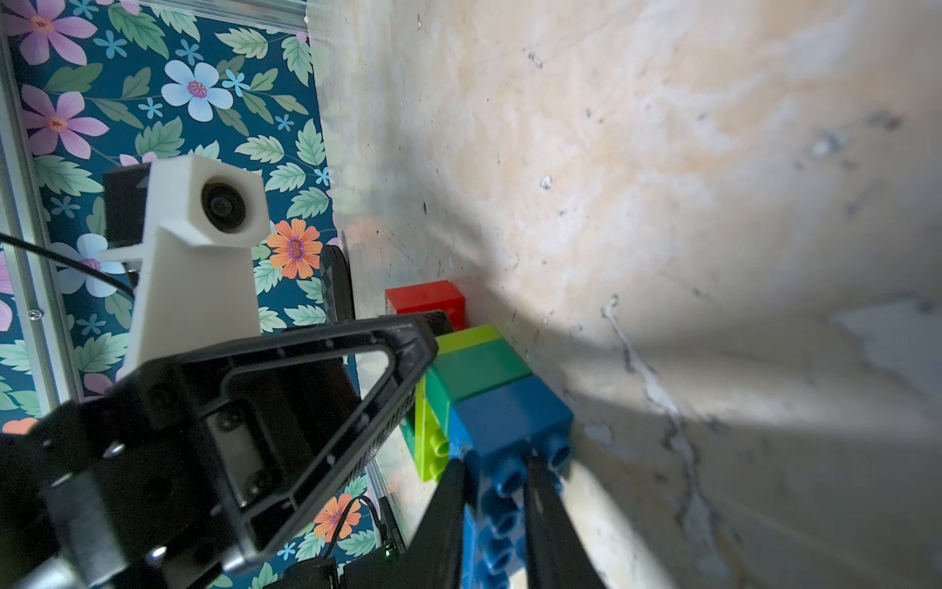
(1) Need to align with the blue brick at (504,419): what's my horizontal and vertical correction? In millimetres, please. Format: JSON Count right and up as positive.
Solution: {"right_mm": 5, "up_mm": 16}
